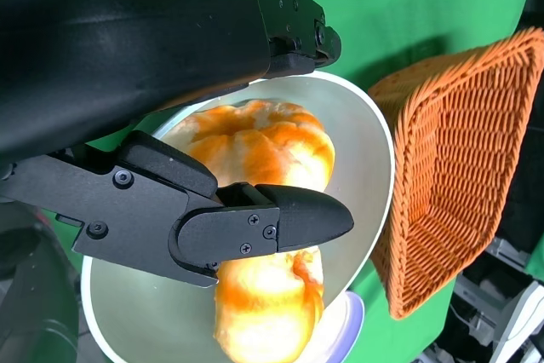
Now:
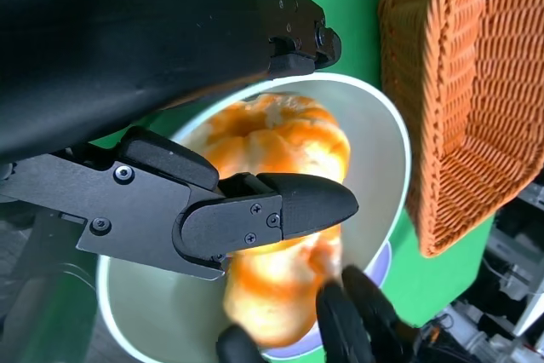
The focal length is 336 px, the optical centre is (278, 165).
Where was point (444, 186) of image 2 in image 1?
[411, 251]
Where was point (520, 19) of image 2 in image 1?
[470, 117]
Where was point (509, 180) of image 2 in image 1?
[467, 246]
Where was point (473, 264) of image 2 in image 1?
[440, 317]
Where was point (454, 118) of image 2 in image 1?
[419, 191]
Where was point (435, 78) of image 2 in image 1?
[401, 179]
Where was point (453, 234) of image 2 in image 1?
[419, 297]
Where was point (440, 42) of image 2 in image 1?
[405, 152]
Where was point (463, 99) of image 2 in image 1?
[427, 176]
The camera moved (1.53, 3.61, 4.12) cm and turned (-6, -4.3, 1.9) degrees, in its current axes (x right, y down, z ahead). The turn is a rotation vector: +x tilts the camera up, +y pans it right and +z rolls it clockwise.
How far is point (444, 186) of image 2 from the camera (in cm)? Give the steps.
In image 1: (411, 251)
Lens distortion: small
Without the rotation = (411, 251) rotated by (6, 4.3, -1.9) degrees = (440, 212)
Parallax in y = 212 - 186 = 26 px
Pixels from centre = 212 - 165 = 47 px
Depth = (focal length * move down - pixels from centre * move ahead) / parallax = (336 * 3.61 - 47 * 4.12) / 26 = (1212.96 - 193.64) / 26 = 1019.32 / 26 = 39.2 cm
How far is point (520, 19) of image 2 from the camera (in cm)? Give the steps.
In image 1: (470, 117)
Lens distortion: small
Without the rotation = (470, 117) rotated by (6, 4.3, -1.9) degrees = (507, 70)
Parallax in y = 70 - 19 = 51 px
Pixels from centre = 70 - 165 = -95 px
Depth = (focal length * move down - pixels from centre * move ahead) / parallax = (336 * 3.61 - (-95) * 4.12) / 51 = (1212.96 - (-391.4)) / 51 = 1604.36 / 51 = 31.5 cm
